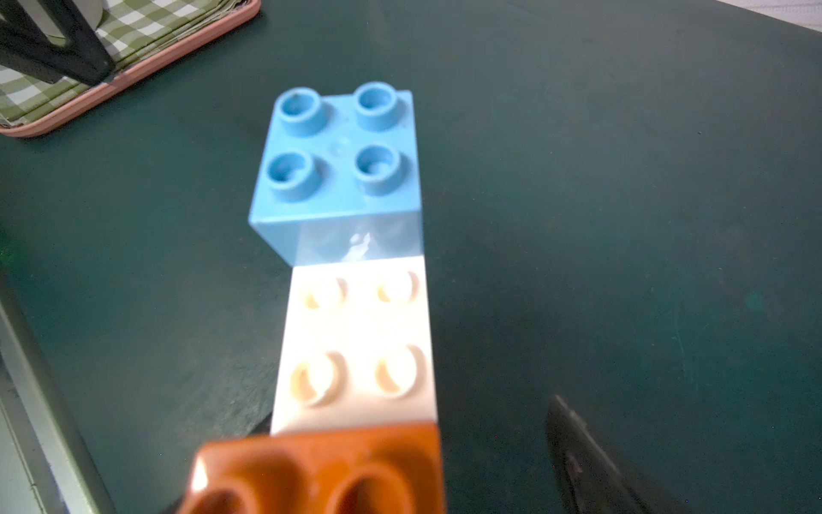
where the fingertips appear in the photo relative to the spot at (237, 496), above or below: Above.
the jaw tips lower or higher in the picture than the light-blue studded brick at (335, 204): Lower.
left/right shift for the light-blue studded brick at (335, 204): 16 millimeters to the left.
